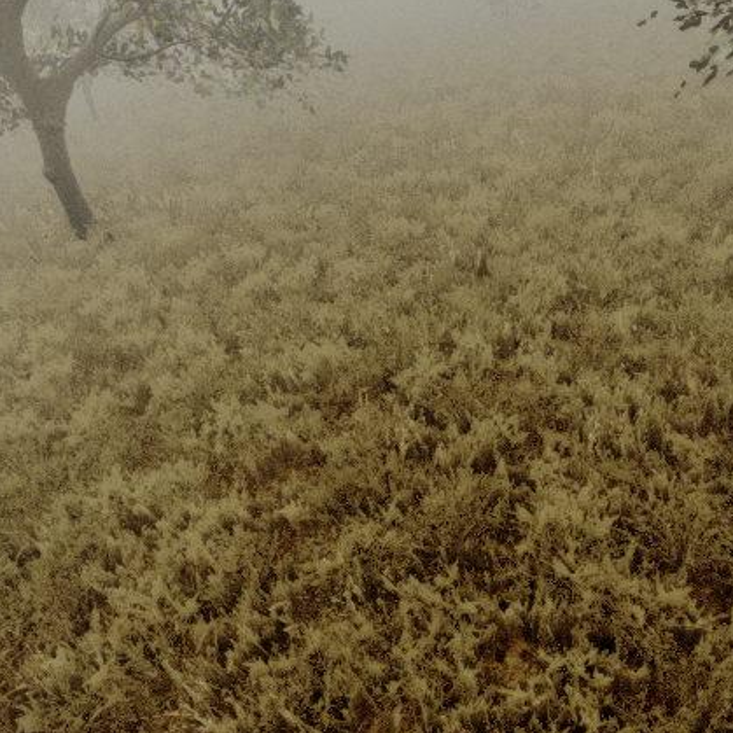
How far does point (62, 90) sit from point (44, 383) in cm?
612

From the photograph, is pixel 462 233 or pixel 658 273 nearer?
pixel 658 273

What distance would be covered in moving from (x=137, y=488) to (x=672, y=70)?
15605mm

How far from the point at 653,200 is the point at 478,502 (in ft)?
20.3

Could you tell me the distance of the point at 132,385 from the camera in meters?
6.03

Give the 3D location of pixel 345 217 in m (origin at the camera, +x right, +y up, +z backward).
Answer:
(-0.28, 2.22, -8.51)

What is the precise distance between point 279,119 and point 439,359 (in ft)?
47.1

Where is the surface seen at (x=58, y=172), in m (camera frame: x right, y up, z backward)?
(-5.03, 3.19, -9.73)

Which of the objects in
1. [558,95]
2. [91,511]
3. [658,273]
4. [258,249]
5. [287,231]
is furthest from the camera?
[558,95]

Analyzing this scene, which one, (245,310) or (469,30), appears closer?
(245,310)

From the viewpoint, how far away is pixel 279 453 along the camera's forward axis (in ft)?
15.8

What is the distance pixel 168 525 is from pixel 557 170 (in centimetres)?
787

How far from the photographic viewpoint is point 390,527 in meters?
3.54

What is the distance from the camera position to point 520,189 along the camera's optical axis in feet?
28.6

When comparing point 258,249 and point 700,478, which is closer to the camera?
point 700,478

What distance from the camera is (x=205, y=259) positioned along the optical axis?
25.9 ft

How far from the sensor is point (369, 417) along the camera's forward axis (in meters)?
4.72

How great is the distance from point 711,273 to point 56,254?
31.1ft

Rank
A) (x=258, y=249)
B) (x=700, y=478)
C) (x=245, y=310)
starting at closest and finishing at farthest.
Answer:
(x=700, y=478) < (x=245, y=310) < (x=258, y=249)

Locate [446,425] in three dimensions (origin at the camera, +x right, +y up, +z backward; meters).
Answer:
(0.72, -0.52, -4.85)

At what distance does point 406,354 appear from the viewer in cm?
545

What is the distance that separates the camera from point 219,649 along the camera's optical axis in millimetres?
3516

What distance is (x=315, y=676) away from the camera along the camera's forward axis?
3046 millimetres
